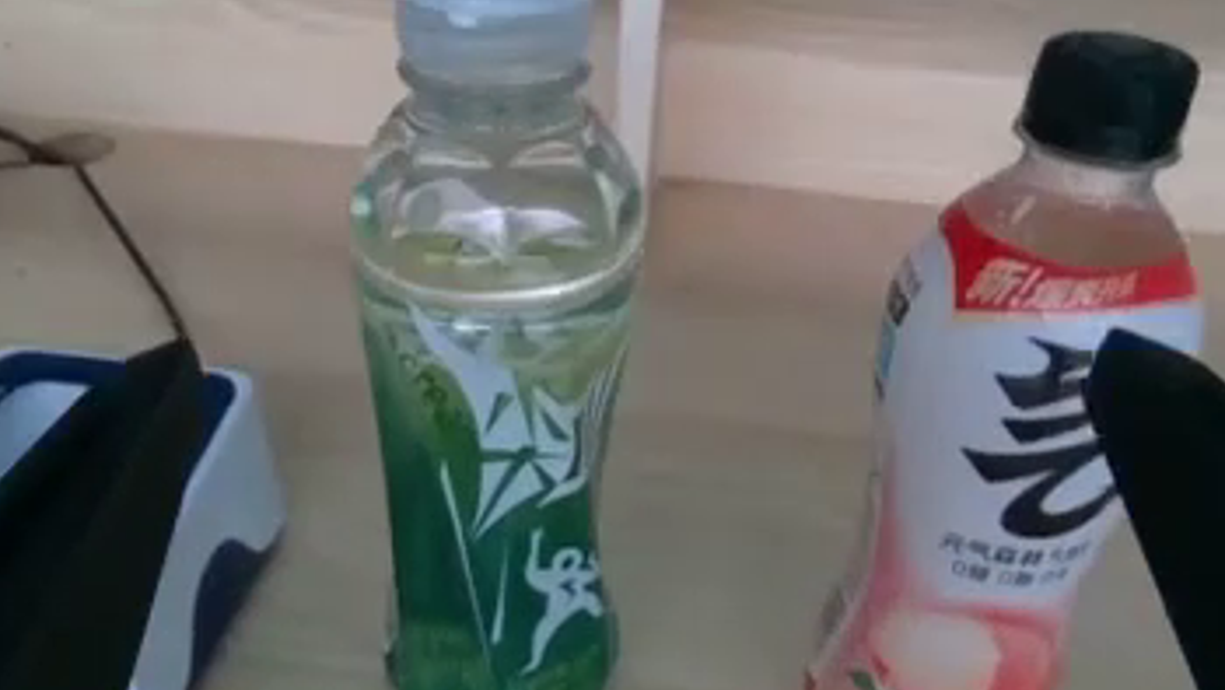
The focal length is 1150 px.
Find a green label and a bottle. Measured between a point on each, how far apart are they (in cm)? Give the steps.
Green label: at (491, 383), depth ≈ 25.3 cm
Bottle: at (498, 197), depth ≈ 24.1 cm
Offset in the image plane ≈ 3.9 cm
Depth offset = 25.3 − 24.1 = 1.2 cm
Total distance = √(offset in the image plane² + depth offset²) = √(3.9² + 1.2²) = 4.1 cm
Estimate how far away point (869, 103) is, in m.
0.565
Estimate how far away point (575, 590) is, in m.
0.307
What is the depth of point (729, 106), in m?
0.579
